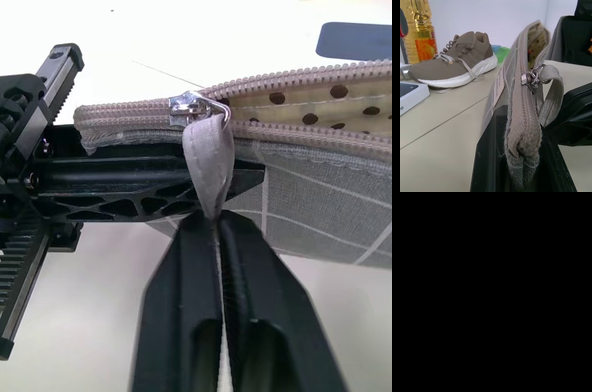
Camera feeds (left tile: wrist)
estimated 3D distance, point (x=135, y=39) to the grid pouch near (x=347, y=221): 359 millimetres
estimated 3D distance, point (x=175, y=72) to point (x=292, y=218): 261 millimetres
estimated 3D distance, point (x=153, y=204) to point (x=18, y=317): 55 millimetres
